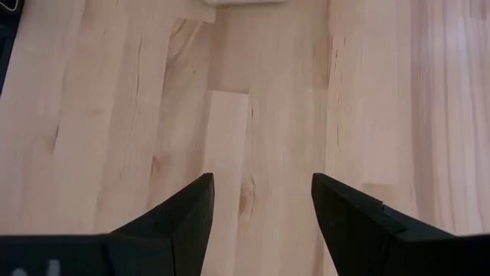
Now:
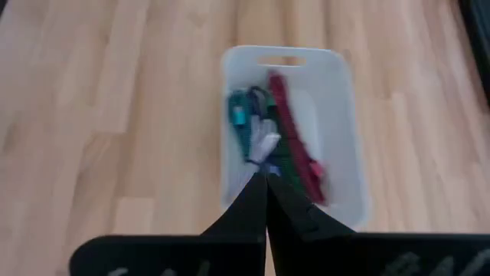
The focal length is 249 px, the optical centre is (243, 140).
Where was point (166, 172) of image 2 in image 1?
[261, 69]
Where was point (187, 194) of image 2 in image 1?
[283, 94]
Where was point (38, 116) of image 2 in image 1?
out of view
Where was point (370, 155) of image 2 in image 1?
[461, 75]
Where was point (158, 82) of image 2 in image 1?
out of view
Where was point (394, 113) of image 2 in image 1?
[489, 35]
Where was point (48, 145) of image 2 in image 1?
[130, 26]
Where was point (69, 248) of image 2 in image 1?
[163, 137]
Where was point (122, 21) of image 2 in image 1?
out of view
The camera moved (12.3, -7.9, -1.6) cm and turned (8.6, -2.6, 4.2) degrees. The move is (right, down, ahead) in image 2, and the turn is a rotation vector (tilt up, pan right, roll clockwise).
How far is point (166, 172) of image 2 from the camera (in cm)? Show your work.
Same point in image 1: (261, 69)
Lens distortion: small
Corrected for the turn = (261, 69) rotated by (-8.6, 2.6, -4.2) degrees = (268, 106)
Disparity in x = 268 - 166 = 102 px
Pixels from centre = 268 - 243 = 25 px
Depth = (focal length · move right - pixels from centre · move ahead) / disparity = (249 · 12.3 - 25 · (-1.6)) / 102 = (3062.7 - (-40)) / 102 = 3102.7 / 102 = 30.4 cm
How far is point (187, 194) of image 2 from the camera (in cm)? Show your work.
Same point in image 1: (283, 94)
Lens distortion: small
Corrected for the turn = (283, 94) rotated by (-8.6, 2.6, -4.2) degrees = (292, 128)
Disparity in x = 292 - 187 = 105 px
Pixels from centre = 292 - 243 = 49 px
Depth = (focal length · move right - pixels from centre · move ahead) / disparity = (249 · 12.3 - 49 · (-1.6)) / 105 = (3062.7 - (-78.4)) / 105 = 3141.1 / 105 = 29.9 cm
